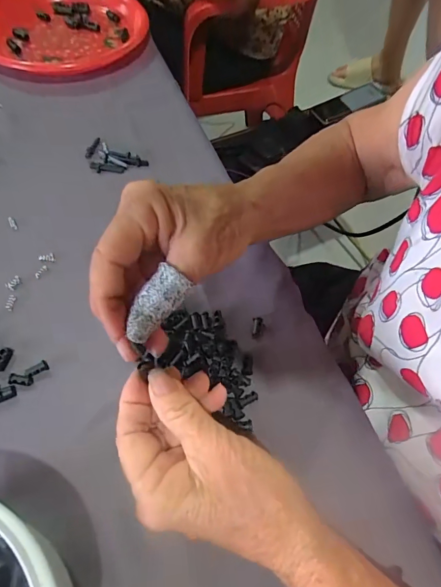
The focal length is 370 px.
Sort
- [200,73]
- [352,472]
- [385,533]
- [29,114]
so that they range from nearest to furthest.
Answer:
[385,533] → [352,472] → [29,114] → [200,73]

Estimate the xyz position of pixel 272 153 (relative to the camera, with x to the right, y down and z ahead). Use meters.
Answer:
(0.083, -0.221, 0.622)

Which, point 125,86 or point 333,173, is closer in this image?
point 333,173

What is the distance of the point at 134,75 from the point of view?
0.493 m

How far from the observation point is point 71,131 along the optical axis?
0.429 m

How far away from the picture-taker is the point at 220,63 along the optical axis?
743 millimetres

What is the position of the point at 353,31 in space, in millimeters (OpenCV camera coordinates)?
(462, -902, 1394)

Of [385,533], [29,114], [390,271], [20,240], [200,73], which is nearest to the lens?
[385,533]

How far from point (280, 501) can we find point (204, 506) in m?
0.036

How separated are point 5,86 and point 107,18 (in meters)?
0.203

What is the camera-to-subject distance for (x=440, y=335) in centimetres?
23.1

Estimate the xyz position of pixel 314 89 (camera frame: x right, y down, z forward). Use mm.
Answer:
(362, -777, 1520)

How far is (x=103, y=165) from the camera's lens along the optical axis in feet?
1.340

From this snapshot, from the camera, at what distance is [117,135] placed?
43.3 cm

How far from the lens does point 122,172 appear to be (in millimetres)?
409

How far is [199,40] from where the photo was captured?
667 mm

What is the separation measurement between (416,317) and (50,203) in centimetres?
35.0

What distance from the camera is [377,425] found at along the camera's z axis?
29.4cm

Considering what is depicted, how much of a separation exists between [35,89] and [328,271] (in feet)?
1.405

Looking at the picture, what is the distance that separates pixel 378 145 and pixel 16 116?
397 mm

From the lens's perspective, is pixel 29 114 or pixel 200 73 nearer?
pixel 29 114

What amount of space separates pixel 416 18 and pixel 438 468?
1.396 meters
